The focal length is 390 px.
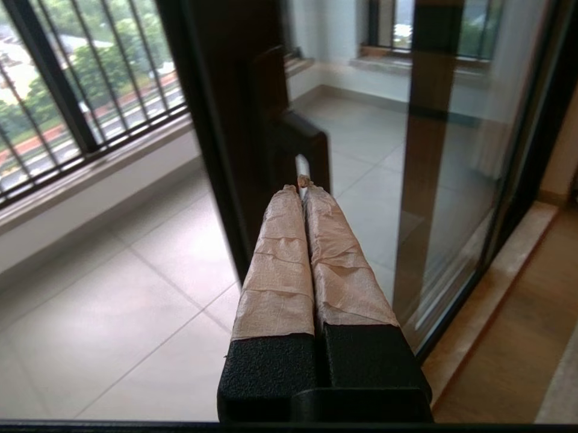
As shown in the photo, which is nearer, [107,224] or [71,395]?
[71,395]

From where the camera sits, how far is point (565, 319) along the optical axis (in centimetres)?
143.1

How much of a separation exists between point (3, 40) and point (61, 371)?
130.5 cm

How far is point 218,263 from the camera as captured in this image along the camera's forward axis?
5.816ft

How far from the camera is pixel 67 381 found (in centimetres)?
134.9

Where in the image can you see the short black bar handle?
(306,148)

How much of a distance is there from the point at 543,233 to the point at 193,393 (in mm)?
1568

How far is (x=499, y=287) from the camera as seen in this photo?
1.528 meters

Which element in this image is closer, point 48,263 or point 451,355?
point 451,355

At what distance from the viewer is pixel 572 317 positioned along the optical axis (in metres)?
1.440

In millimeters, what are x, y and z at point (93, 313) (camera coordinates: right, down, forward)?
(-819, 408, 1595)

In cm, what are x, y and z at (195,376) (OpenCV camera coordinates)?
(-32.0, 55.3, 132.7)

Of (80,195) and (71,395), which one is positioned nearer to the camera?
(71,395)

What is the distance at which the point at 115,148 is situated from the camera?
1.974 m

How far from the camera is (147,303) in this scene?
5.292ft

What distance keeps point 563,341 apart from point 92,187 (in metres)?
2.025

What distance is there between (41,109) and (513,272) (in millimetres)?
2088

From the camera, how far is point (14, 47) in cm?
152.0
